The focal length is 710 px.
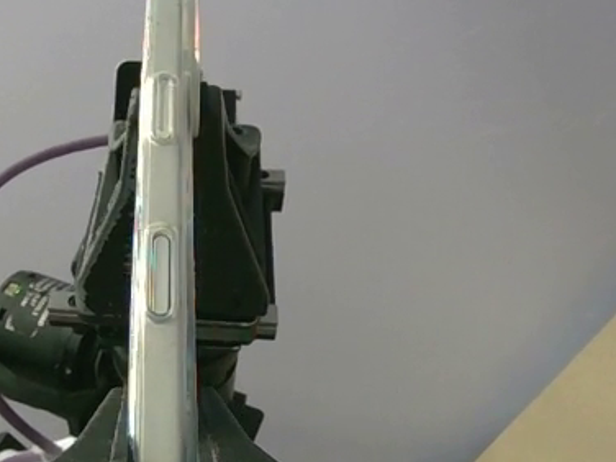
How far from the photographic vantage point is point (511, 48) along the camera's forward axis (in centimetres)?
68.6

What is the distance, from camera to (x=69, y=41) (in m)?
0.650

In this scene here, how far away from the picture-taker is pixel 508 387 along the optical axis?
0.764 m

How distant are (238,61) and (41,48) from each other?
0.622 feet

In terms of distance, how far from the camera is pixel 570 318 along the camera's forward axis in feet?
2.460

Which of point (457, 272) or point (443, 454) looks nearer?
point (457, 272)

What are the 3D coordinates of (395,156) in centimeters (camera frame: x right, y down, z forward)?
(7.9, -7.1, 70.1)

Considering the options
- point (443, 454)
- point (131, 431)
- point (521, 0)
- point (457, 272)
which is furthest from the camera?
point (443, 454)

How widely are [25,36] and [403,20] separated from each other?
0.355m

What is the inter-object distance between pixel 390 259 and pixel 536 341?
167 millimetres

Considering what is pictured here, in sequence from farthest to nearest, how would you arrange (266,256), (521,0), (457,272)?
(457,272) → (521,0) → (266,256)

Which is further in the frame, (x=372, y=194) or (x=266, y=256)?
(x=372, y=194)

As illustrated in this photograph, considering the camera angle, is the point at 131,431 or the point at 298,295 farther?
the point at 298,295

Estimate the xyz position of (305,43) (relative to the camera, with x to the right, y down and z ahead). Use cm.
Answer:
(-0.5, -17.4, 66.9)

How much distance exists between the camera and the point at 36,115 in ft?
2.177

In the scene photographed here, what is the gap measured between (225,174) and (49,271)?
56.5 cm

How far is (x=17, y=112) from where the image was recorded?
662mm

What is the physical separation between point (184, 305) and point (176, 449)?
2.0 centimetres

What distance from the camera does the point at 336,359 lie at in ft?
2.446

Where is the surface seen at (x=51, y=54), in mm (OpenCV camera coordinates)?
(-246, -170, 652)

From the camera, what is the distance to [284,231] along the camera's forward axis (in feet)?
2.337

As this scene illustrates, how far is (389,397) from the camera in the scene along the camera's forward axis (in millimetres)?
759

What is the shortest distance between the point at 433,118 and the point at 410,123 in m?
0.021
